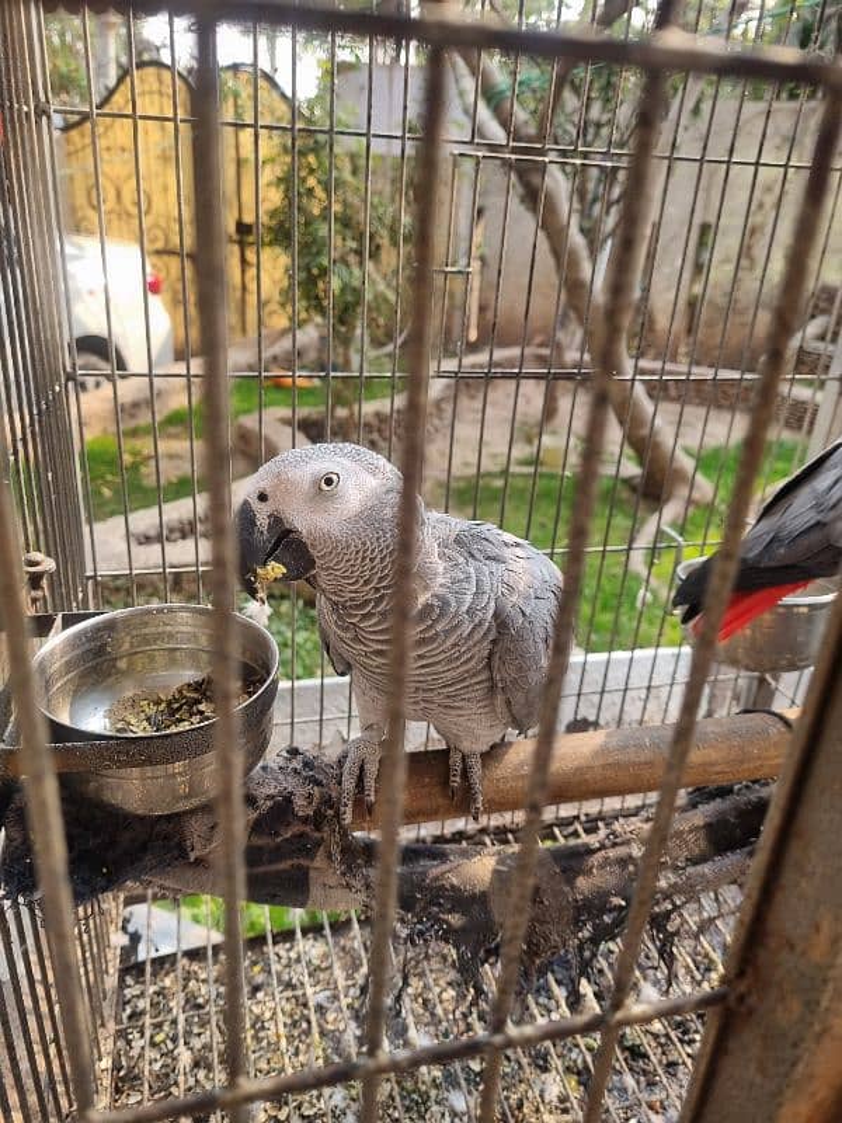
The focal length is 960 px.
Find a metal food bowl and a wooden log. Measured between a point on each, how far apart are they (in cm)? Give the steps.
Metal food bowl: pixel (135, 668), depth ≈ 50.4 cm
Wooden log: pixel (598, 765), depth ≈ 55.6 cm
Difference across the image ≈ 25.9 cm
Depth difference = 55.6 - 50.4 = 5.2 cm
Total distance = √(difference across the image² + depth difference²) = √(25.9² + 5.2²) = 26.4 cm
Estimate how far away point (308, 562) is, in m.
0.513
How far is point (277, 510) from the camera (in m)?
0.498
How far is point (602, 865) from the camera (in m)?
0.543
